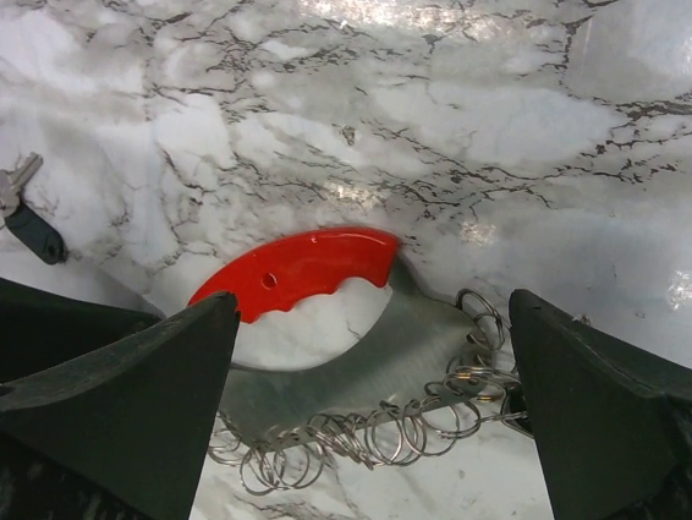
Prompt: Which edge of the photo, left or right, is the silver key at pixel x=10, y=184 farther from?
Response: right

Prompt: From the camera's viewpoint, should the grey coil at pixel x=388, y=437 be moved right or left to close the sideways gap to the silver key at pixel x=10, y=184?
Response: left

Prompt: Suppose the image is rotated 180 degrees. Which of the grey coil at pixel x=388, y=437 or the silver key at pixel x=10, y=184 would end up nearer the top edge?
Response: the grey coil

